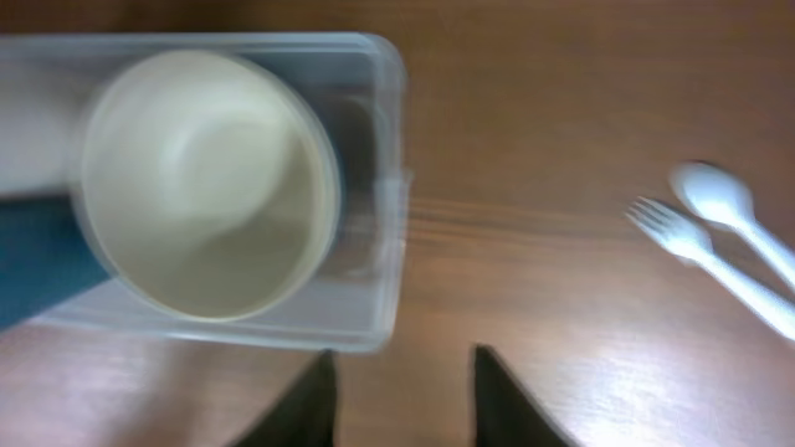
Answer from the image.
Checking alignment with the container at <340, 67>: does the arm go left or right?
Looks like left.
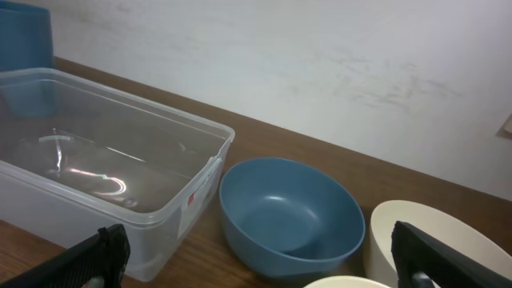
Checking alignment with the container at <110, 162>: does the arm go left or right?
Looks like left.
